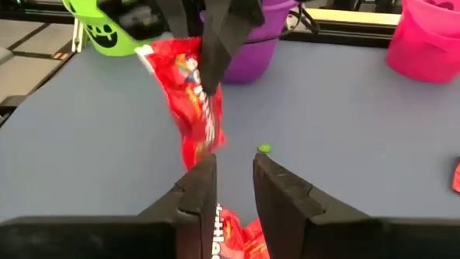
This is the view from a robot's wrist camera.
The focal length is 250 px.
### Moving the red candy packet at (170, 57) toward the purple basket at (248, 65): is that a move to the left or to the right in this view?
Right.

### To be at the red candy packet, must the purple basket at (248, 65) go farther from the camera or closer to it?
Closer.

